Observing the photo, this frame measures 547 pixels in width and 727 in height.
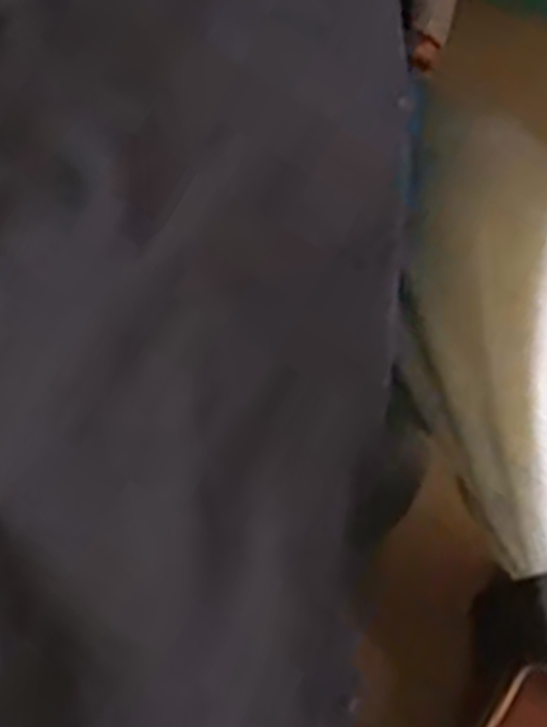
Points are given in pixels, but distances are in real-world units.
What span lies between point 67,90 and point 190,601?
236 mm

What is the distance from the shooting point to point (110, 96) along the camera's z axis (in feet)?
1.652

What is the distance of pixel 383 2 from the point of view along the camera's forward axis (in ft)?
1.646

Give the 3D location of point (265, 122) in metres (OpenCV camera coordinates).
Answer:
(-0.004, -0.110, 0.502)

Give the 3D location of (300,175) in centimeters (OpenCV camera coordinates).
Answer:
(1.2, -8.5, 49.9)

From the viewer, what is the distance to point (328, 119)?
19.86 inches

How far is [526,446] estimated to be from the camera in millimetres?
486

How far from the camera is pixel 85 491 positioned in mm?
441

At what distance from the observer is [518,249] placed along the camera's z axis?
0.504 meters

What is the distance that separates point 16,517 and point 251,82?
21.5 cm

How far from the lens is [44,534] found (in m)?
0.436

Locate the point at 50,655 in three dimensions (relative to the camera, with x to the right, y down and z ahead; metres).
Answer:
(-0.078, 0.100, 0.412)

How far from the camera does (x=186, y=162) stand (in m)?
0.495

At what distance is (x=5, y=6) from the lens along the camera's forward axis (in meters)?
0.517
